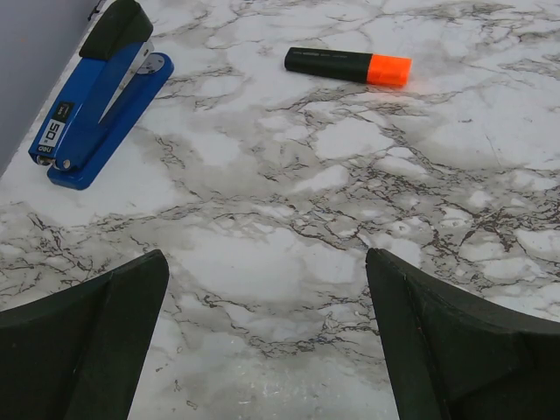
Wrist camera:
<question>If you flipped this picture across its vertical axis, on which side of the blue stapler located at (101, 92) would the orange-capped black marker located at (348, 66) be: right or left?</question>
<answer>left</answer>
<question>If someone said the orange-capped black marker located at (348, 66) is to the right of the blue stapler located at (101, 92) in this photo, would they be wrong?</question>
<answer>no</answer>
